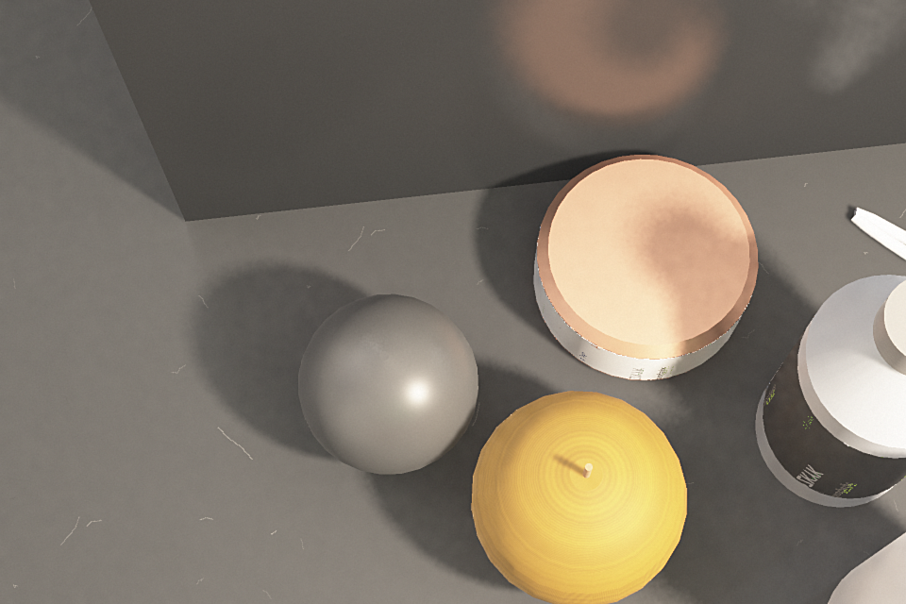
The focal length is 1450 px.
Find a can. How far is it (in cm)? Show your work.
Position in the image: (644, 266)
Opposite edges: (623, 378), (667, 157)
Apparent size = sqrt((667 - 623)^2 + (378 - 157)^2) = 225 px
Real size: about 8.8 cm
Depth = focal length * real size / apparent size = 1450 * 8.8 / 225 = 56.7 cm
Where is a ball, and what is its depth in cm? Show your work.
Position in the image: (388, 384)
Opposite edges: (298, 384), (478, 384)
Apparent size = 478 - 298 = 180 px
Real size: about 6.5 cm
Depth = focal length * real size / apparent size = 1450 * 6.5 / 180 = 52.4 cm
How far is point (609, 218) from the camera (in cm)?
56.0
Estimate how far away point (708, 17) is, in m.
0.494
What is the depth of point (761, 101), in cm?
55.8
